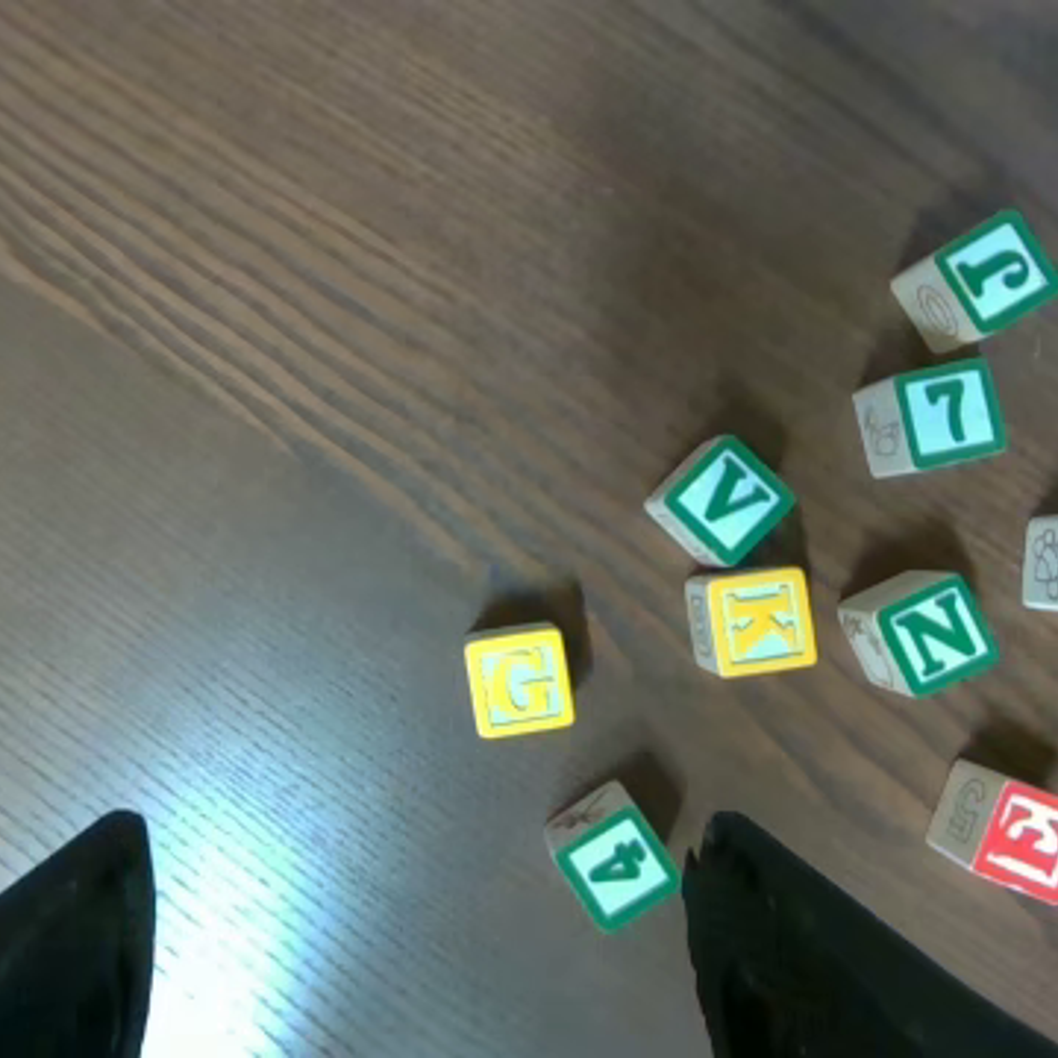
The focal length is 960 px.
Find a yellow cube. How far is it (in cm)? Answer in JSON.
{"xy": [518, 692], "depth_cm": 29.3}
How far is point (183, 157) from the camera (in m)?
0.334
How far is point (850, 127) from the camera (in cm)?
32.2
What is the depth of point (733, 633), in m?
0.291
